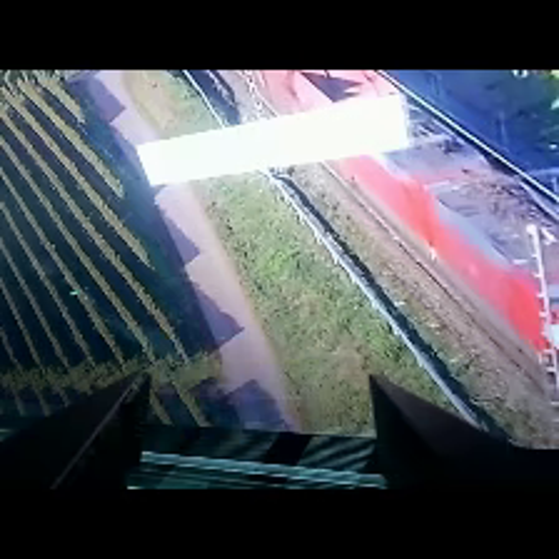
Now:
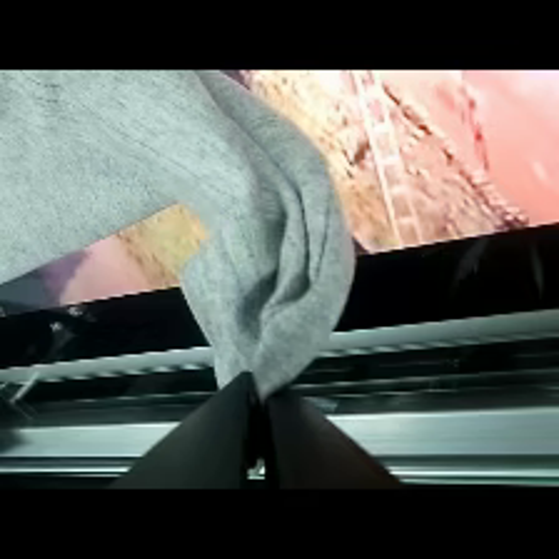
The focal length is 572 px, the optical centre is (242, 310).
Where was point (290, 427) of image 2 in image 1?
on the gripper
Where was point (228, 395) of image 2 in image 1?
on the gripper
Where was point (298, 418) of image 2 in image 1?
on the gripper
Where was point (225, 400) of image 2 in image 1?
on the gripper
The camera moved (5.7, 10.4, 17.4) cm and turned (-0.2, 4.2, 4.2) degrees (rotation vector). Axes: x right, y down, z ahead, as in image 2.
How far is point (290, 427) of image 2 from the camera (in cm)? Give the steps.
Same point in image 1: it moves with the camera, so can't triangulate
Depth by eye ≈ 12.5 cm
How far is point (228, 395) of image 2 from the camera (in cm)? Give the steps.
Same point in image 1: it moves with the camera, so can't triangulate
Depth by eye ≈ 14.4 cm
